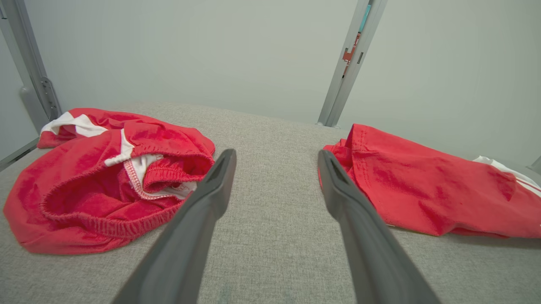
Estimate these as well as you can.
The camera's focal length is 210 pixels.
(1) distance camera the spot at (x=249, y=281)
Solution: 16.6 centimetres
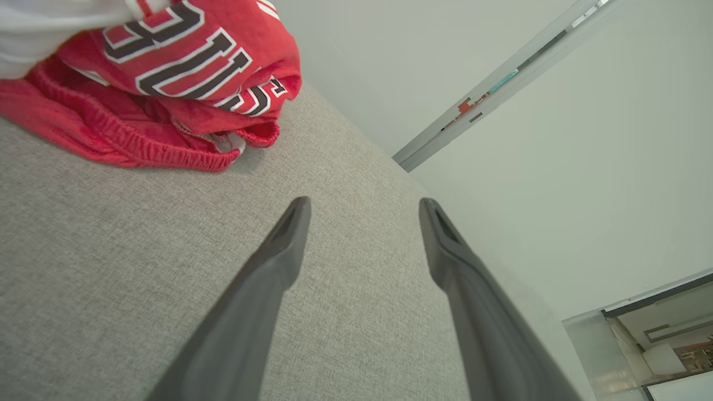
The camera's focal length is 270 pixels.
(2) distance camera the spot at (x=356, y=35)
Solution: 62.0 centimetres
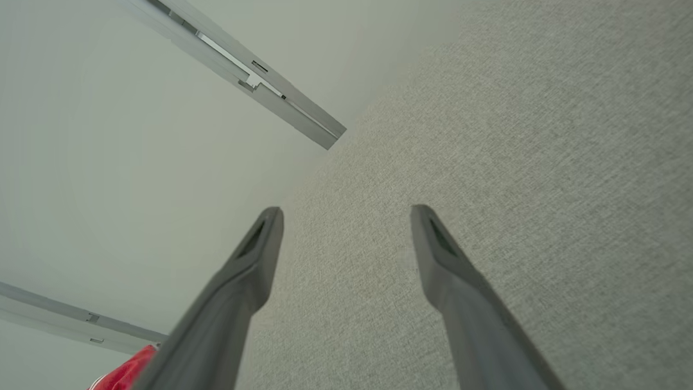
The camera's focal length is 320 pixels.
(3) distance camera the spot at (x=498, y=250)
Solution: 17.5 centimetres
